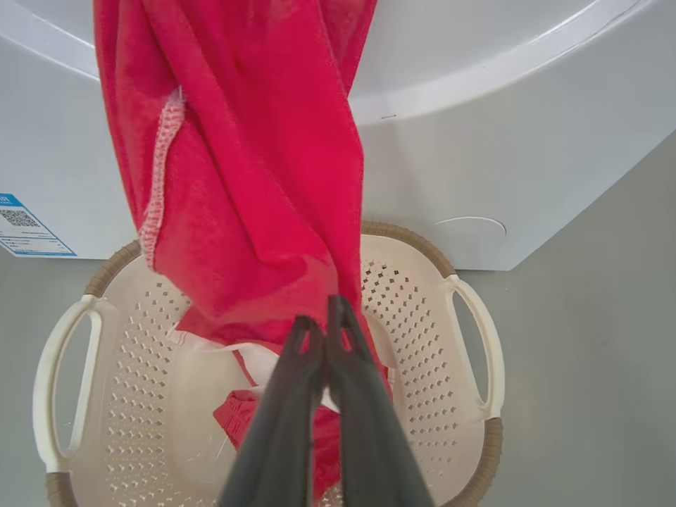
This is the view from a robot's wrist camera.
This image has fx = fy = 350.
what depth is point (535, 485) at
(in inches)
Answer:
12.6 inches
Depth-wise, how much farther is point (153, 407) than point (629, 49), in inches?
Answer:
3.8 inches
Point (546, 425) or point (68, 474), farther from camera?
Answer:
Point (546, 425)
